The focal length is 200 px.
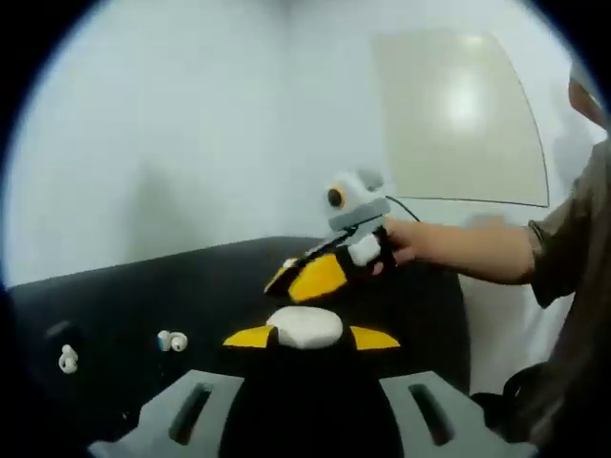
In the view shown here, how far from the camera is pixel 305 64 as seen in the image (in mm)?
676

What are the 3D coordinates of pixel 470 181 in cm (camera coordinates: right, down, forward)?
(48.4, -16.5, 46.8)

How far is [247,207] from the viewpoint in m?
0.750

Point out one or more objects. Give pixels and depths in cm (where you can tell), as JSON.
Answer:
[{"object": "white charging case", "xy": [307, 325]}, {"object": "bench", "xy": [191, 287], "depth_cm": 27.0}]

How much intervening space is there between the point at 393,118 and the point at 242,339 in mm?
717

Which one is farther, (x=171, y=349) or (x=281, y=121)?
(x=281, y=121)

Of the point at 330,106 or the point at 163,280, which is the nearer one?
the point at 163,280

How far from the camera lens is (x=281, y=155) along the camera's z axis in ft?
2.689

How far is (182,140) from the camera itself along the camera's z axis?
498 mm

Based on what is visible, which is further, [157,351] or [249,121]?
[249,121]

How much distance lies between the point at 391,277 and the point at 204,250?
540mm

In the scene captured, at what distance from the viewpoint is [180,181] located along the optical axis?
521 mm

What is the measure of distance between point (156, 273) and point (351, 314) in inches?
15.27

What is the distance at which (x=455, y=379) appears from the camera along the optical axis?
8.4 cm

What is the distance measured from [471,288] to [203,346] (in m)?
0.696

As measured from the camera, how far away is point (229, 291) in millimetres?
265

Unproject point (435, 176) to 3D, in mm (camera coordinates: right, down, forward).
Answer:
(383, -185, 528)

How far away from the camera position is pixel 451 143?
1.565 ft
